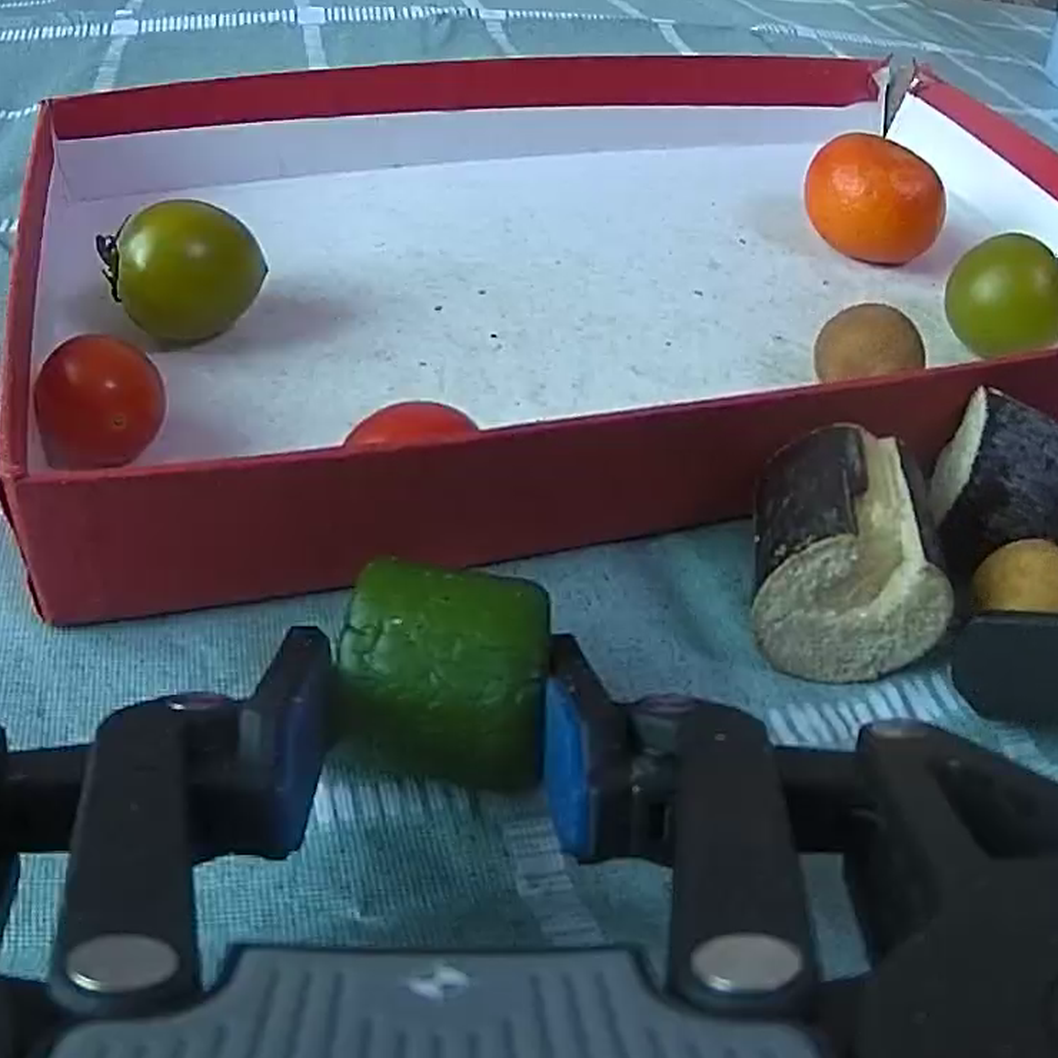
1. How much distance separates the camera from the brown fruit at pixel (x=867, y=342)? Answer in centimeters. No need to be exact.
23 cm from the camera.
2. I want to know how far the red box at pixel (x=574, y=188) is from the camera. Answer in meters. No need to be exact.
Roughly 0.33 m.
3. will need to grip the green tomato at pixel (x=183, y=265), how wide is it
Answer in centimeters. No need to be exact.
Maybe 3 cm.
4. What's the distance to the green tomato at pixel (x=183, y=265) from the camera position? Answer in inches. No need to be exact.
It's 9 in away.
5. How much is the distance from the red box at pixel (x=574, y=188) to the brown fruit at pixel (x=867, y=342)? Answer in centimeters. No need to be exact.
13 cm
